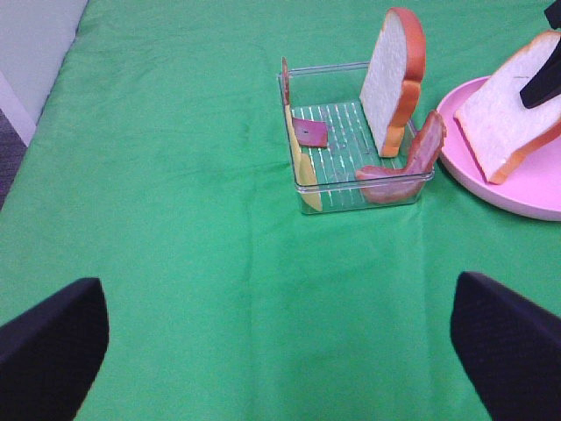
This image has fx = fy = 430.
[INFO] fingertips → the bread located at [503, 131] (cm): 40
